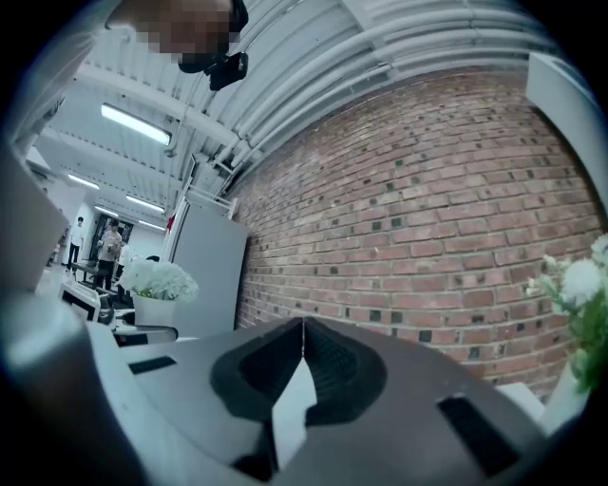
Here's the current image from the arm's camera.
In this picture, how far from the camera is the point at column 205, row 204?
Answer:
about 1.504 meters
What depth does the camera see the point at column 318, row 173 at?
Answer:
about 0.883 meters
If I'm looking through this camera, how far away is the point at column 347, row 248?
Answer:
about 0.617 meters
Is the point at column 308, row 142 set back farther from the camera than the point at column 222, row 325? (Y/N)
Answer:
Y
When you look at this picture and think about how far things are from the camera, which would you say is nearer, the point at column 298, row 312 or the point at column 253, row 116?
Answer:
the point at column 298, row 312
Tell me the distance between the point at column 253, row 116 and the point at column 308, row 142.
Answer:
about 0.637 meters
